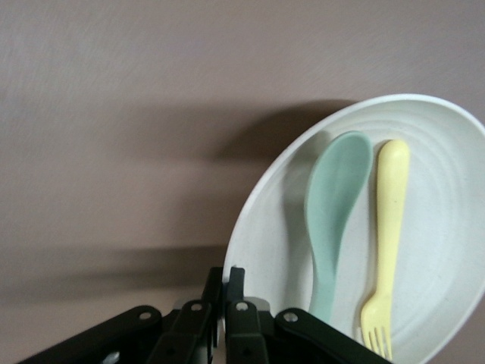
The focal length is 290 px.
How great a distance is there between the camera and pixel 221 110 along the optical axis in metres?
0.160

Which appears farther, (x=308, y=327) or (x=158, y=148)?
(x=158, y=148)

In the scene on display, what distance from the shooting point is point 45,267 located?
16.2 cm

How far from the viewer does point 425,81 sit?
0.595ft

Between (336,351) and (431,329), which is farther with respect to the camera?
(431,329)

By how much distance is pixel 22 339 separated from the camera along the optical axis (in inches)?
6.68

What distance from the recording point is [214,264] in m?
0.184

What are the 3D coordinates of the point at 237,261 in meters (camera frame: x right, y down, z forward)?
(-0.004, 0.041, 0.157)

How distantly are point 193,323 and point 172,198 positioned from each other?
7.7 centimetres

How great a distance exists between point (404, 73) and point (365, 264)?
12.3 centimetres

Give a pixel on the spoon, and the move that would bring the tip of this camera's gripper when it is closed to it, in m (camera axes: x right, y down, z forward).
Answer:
(333, 220), offset (0.060, -0.043, 0.000)

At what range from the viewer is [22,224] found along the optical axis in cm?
15.3

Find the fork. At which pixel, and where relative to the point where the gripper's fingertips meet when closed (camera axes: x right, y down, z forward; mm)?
(385, 243), offset (101, -25, 23)

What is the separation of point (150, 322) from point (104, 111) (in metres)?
0.103

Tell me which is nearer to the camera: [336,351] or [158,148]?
[336,351]

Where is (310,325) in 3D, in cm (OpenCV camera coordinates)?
(2.4, 5.1, 10.7)

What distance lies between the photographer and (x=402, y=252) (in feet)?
0.664

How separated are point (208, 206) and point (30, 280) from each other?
107mm

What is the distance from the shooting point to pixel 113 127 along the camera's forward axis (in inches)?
5.92

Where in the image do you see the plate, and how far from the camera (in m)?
(257, 227), 0.161 m
